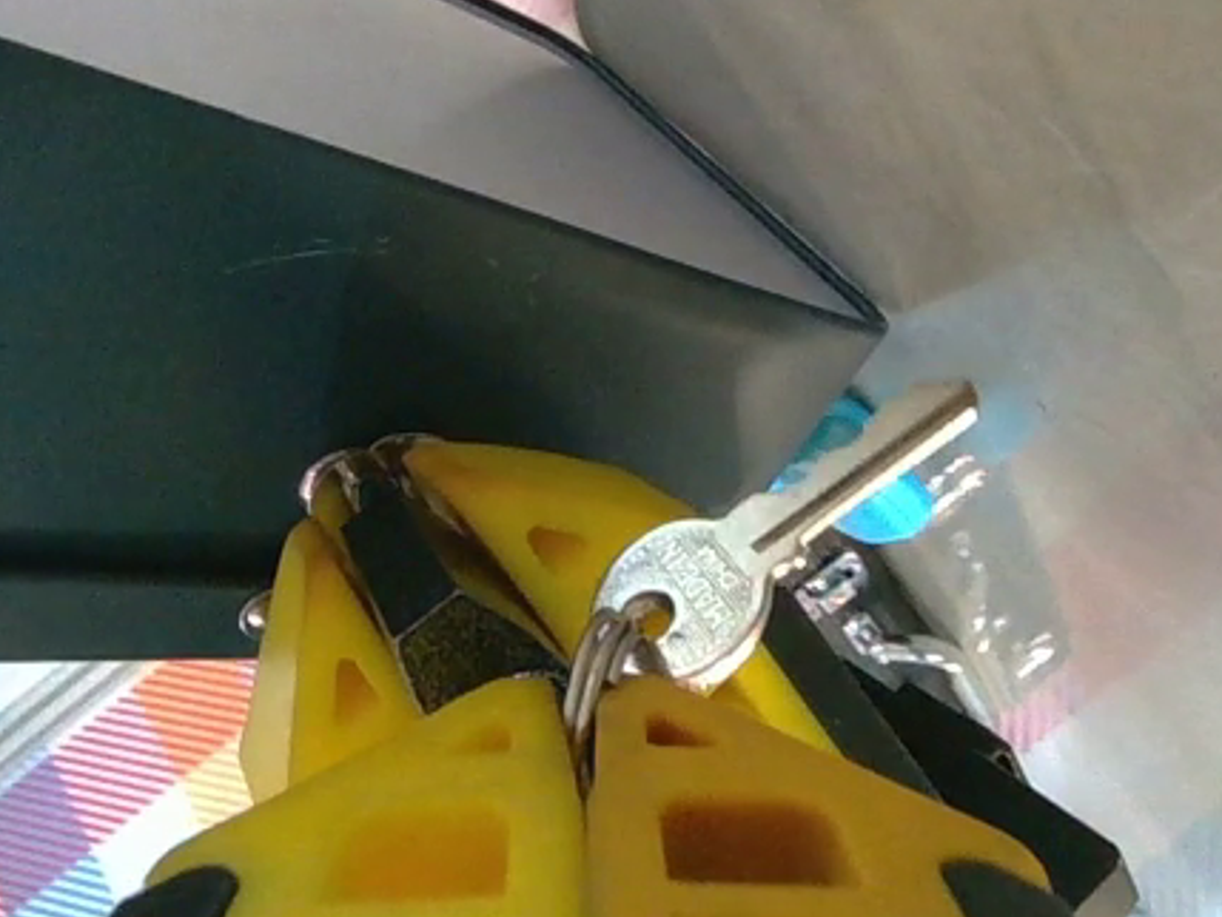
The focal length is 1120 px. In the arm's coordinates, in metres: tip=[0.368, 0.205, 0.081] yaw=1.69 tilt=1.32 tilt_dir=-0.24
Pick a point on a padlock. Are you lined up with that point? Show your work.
Padlock: at (403, 593)
Where the gripper would land if lowered vertically: (1217, 266)
Gap right in the image ≈ -0.017 m
Gap up in the image ≈ -0.018 m
Image right, in the arm's axes = (cos(yaw), sin(yaw)) = (cos(1.69), sin(1.69)) = (-0.119, 0.993)
Image up, in the arm's axes = (-sin(yaw), cos(yaw)) = (-0.993, -0.119)
Move = gap right × image right + gap up × image up = -0.017 × (-0.119, 0.993) + (-0.018) × (-0.993, -0.119) = (0.020, -0.015) m
Target = tip + move = (0.368, 0.205) + (0.020, -0.015) = (0.388, 0.190) m
Distance to move = √(0.020² + (-0.015)²) = 0.025 m
Lined up (within 0.02 m)? 0.025 ≥ 0.02, so no
